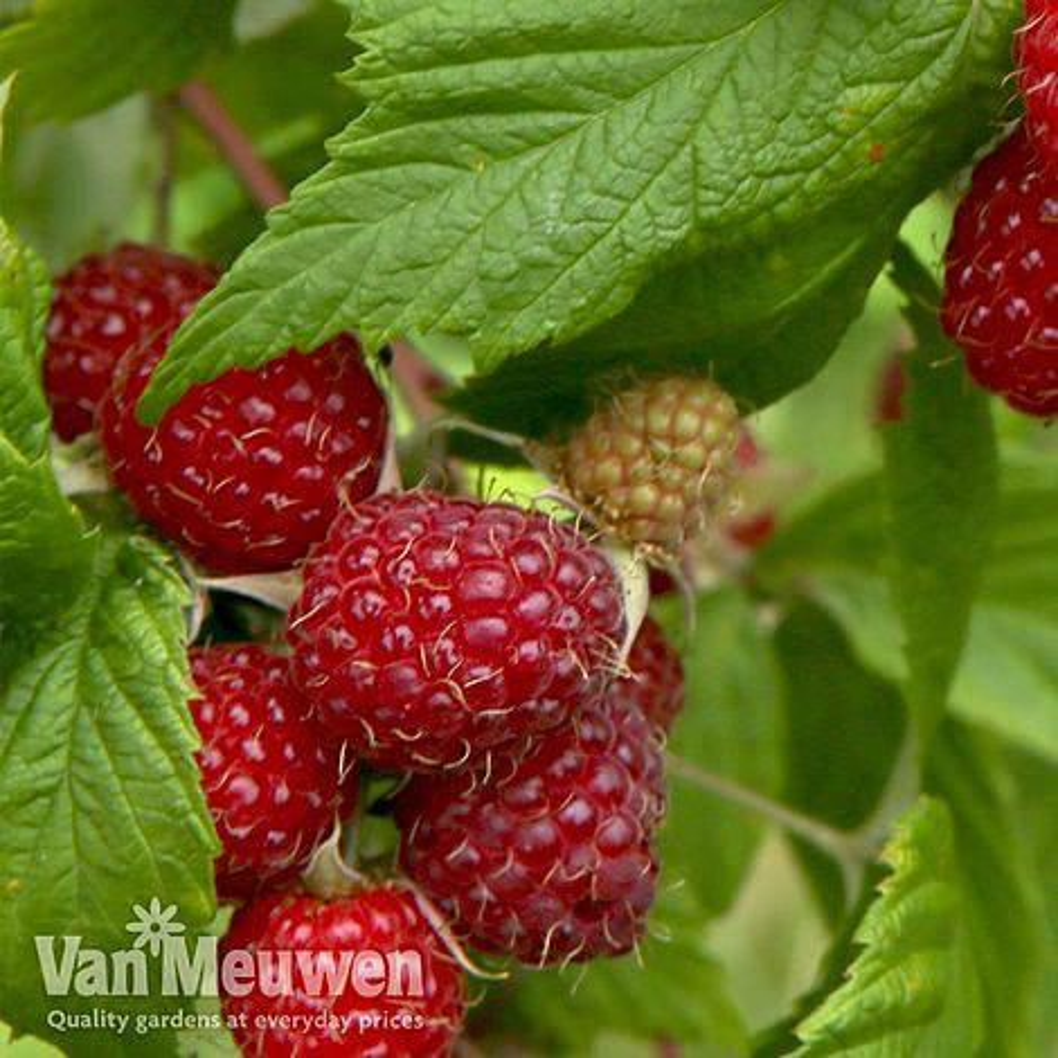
How much jaw opening does the ripe red raspberry at (451, 626) require in millimeters?
Somewhere near 18 millimetres.
How much jaw opening does the unripe green raspberry at (653, 462) require in millimeters?
Somewhere near 13 millimetres.
Tell me how far into the scene the ripe red raspberry at (451, 626) sits, measured from the camera. I need it in millimeters.
The depth is 224 millimetres.
